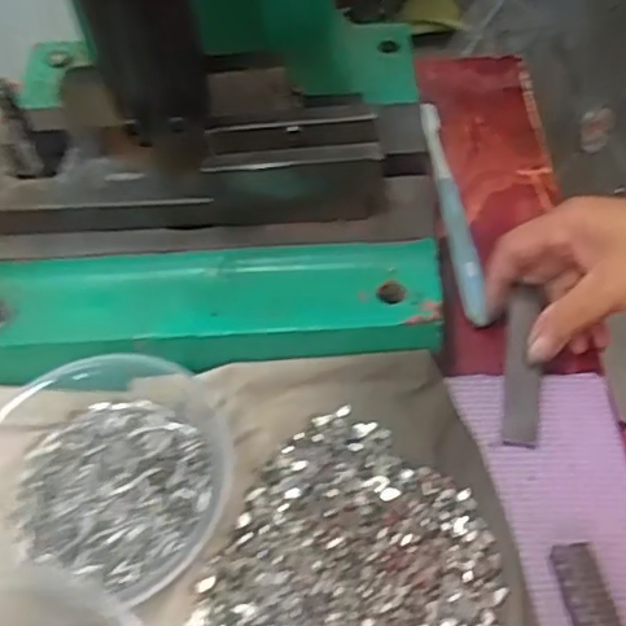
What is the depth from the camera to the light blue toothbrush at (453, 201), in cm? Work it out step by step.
Edges: (429, 104), (481, 327)
Actual size across the view ≈ 14.8 cm
Apparent size = √((481 − 429)² + (327 − 104)²) = 229 px
Focal length ≈ 740 px
Distance = focal length × actual size ÷ apparent size = 740 × 14.8 ÷ 229 = 47.8 cm
